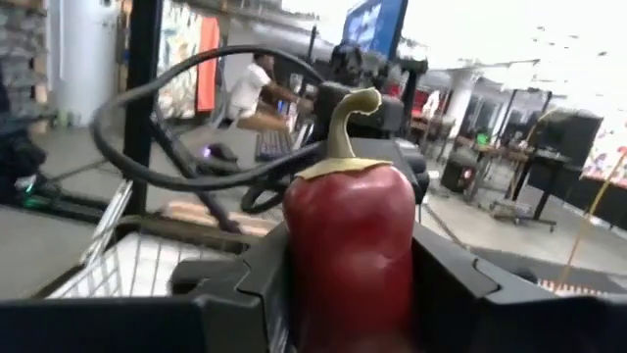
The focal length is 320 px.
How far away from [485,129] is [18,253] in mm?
5269

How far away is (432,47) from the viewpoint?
4.655m

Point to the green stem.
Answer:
(342, 122)

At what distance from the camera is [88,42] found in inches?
144.39

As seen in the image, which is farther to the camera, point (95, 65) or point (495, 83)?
point (495, 83)

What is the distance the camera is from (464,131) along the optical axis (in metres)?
4.852

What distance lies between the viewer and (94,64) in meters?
3.749

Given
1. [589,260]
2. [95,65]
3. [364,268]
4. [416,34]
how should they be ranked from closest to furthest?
[364,268] → [589,260] → [95,65] → [416,34]

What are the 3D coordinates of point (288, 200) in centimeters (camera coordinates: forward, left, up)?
(9.1, 0.8, -0.6)

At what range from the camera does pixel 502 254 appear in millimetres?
2920

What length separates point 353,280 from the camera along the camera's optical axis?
0.081 meters

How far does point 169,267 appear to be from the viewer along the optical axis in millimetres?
546

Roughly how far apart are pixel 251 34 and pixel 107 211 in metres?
4.824

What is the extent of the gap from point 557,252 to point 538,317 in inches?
161.48

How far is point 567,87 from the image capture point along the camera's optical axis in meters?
4.278

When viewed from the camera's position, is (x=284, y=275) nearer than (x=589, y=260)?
Yes

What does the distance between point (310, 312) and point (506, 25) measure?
541.9 centimetres

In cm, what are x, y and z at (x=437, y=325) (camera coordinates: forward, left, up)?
(8.1, -3.1, -3.7)
